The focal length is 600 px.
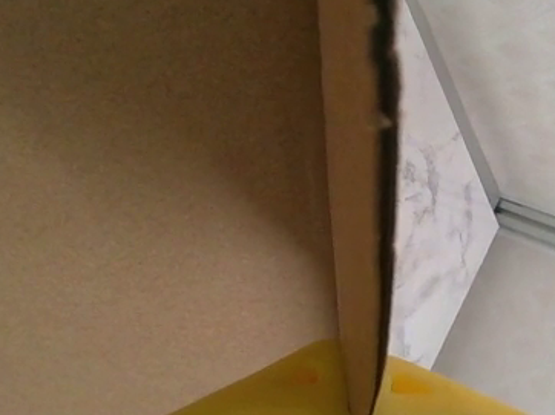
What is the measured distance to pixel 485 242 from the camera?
27.00 inches

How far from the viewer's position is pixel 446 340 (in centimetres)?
73.1

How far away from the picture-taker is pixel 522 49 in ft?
1.29

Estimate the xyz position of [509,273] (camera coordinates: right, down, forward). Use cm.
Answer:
(29.1, 8.3, 72.3)

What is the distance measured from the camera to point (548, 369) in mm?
666

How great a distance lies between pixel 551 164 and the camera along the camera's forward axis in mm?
558

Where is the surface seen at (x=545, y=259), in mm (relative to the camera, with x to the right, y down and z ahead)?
(331, 65, 709)

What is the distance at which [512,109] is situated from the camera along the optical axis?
0.49 metres

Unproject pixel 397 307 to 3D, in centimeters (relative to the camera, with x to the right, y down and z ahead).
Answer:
(10.9, 9.0, 53.4)

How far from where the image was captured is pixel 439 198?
1.719ft

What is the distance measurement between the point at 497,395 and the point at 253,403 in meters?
0.69

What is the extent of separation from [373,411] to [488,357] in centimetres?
69.5

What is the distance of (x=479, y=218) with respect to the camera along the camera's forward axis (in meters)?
0.64

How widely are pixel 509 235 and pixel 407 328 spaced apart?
0.25 metres

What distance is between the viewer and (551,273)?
0.70m

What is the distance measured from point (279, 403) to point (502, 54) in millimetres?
397
